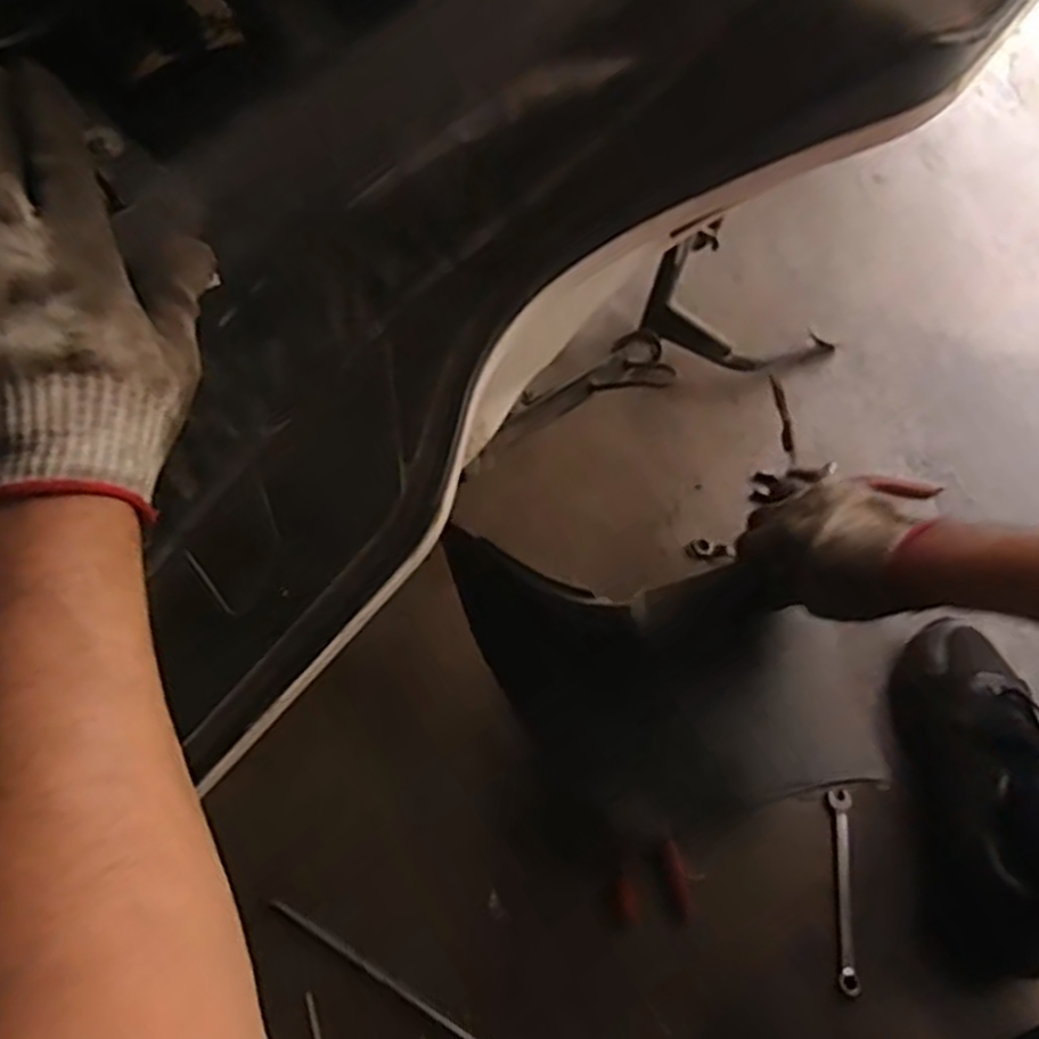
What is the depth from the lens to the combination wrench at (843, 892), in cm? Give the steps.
Edges: (837, 787), (848, 999)
Physical size across the line of sight ≈ 17.2 cm
Size in the image = √((848 - 837)² + (999 - 787)²) = 212 px
Focal length ≈ 860 px
Distance = focal length · physical size / size in the image = 860 · 17.2 / 212 = 69.8 cm
